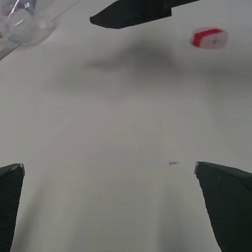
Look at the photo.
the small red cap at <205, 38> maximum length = 4.2 cm
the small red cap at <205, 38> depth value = 30.0 cm
